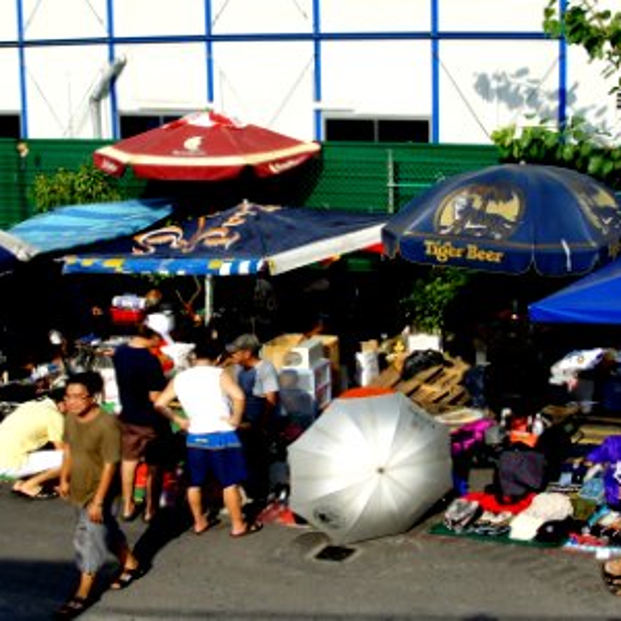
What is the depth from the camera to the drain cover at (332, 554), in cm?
1046.9
